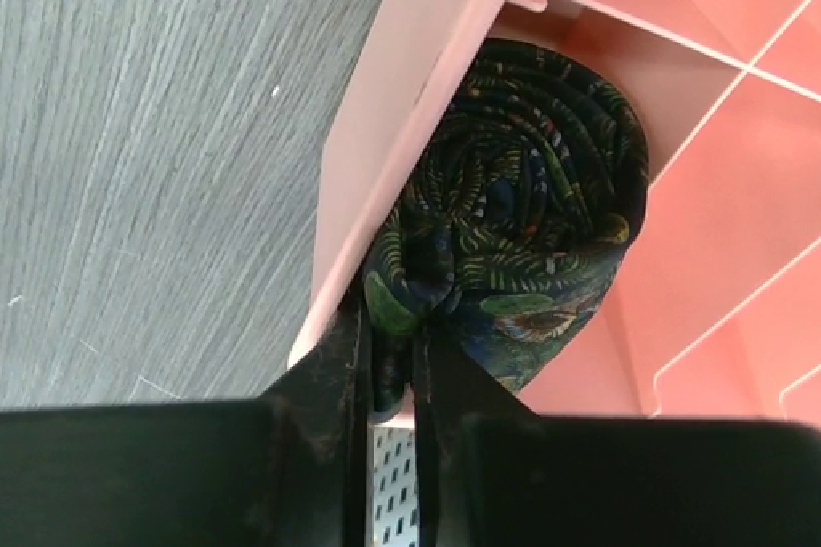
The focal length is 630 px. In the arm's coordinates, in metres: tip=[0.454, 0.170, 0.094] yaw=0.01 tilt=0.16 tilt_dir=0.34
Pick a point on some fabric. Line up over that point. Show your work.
Fabric: at (509, 231)
Where the gripper would land: (366, 113)
Error right in the picture ≈ 0.024 m
Error up in the picture ≈ 0.024 m, ignoring height (the point only appears below the landing spot because of the viewpoint)
Picture right, in the arm's axes = (cos(yaw), sin(yaw)) = (cos(0.01), sin(0.01)) = (1.000, 0.010)
Picture up, in the arm's axes = (-sin(yaw), cos(yaw)) = (-0.010, 1.000)
Move = error right × picture right + error up × picture up = 0.024 × (1.000, 0.010) + 0.024 × (-0.010, 1.000) = (0.024, 0.024) m
Goal = tip + move = (0.454, 0.170) + (0.024, 0.024) = (0.478, 0.194) m
Distance to move = √(0.024² + 0.024²) = 0.034 m
Lined up to begin with (within 0.02 m)? 0.034 ≥ 0.02, so no
